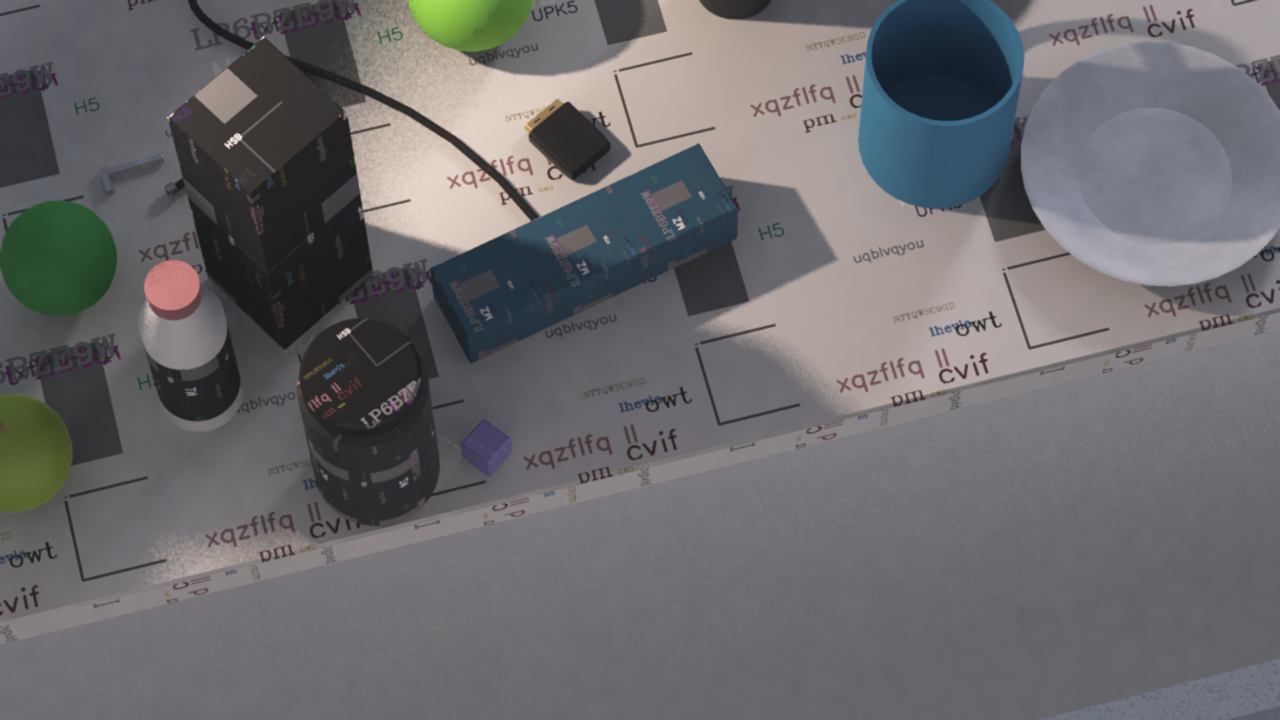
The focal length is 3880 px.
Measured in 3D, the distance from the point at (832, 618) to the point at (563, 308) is 2.1 ft.
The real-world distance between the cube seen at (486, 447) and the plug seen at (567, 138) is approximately 0.7 ft.
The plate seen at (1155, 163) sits 7.5 ft from the camera.
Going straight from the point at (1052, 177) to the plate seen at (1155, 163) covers 0.2 ft.
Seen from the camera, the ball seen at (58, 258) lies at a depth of 7.2 ft.
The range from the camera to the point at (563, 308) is 7.3 ft.
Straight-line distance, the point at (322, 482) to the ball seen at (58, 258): 0.7 ft.
